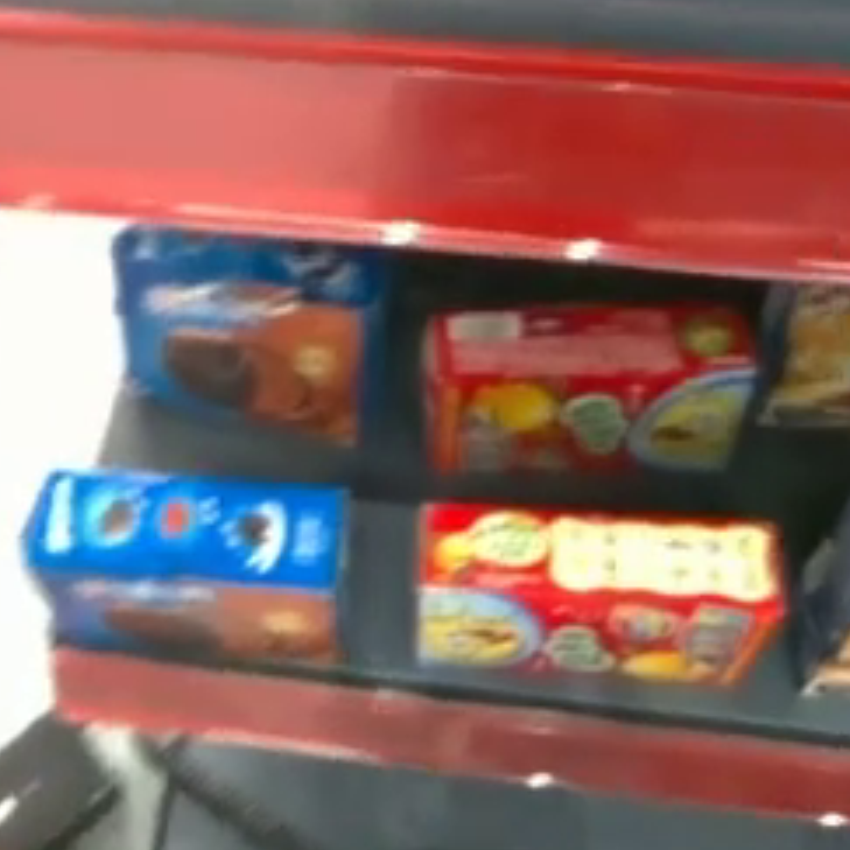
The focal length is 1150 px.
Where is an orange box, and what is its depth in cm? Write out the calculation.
Position in the image: (641, 599)
Opposite edges: (422, 582), (785, 606)
Size in the image = sqrt((785 - 422)^2 + (606 - 582)^2) = 364 px
True size: about 15.1 cm
Depth = focal length * true size / size in the image = 1150 * 15.1 / 364 = 47.7 cm
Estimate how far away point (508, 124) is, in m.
0.218
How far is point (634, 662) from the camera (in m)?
0.513
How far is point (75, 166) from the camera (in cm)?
23.4
